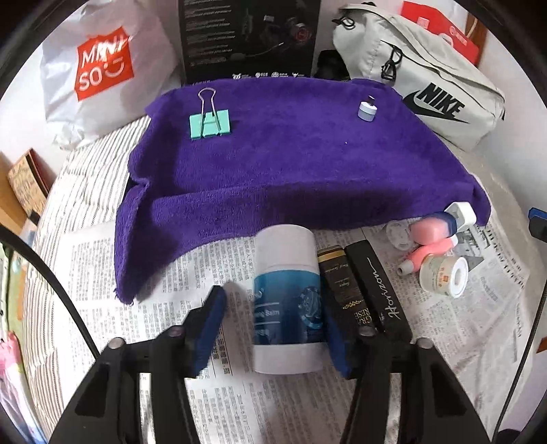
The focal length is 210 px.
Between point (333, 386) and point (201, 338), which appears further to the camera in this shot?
point (333, 386)

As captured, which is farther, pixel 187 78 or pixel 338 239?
pixel 187 78

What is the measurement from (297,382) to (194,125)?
0.23m

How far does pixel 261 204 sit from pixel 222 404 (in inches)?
4.74

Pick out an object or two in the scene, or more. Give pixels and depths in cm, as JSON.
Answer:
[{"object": "purple towel", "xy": [290, 163], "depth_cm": 17.5}, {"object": "newspaper", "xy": [154, 307], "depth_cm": 11.6}, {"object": "binder clip", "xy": [210, 124], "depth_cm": 18.7}, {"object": "white bottle", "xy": [287, 304], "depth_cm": 9.2}, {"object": "small cap", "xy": [367, 112], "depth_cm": 21.6}]

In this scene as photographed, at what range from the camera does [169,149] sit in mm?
174

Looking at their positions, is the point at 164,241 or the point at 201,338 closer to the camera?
the point at 201,338

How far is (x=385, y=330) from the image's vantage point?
104 mm

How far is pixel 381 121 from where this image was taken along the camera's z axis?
0.770ft

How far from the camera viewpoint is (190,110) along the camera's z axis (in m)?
0.21

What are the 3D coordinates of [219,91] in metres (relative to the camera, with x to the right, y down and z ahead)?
(-0.064, -0.185, 0.213)

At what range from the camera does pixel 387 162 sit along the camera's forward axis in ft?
0.62

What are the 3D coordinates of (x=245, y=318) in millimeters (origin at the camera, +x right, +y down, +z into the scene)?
(-14, 48, 118)

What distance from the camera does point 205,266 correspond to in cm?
13.2

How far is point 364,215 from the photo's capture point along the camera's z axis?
14.0 cm

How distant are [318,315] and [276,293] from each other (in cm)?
2.3

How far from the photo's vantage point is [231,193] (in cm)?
11.4

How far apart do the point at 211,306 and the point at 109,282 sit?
0.305 feet
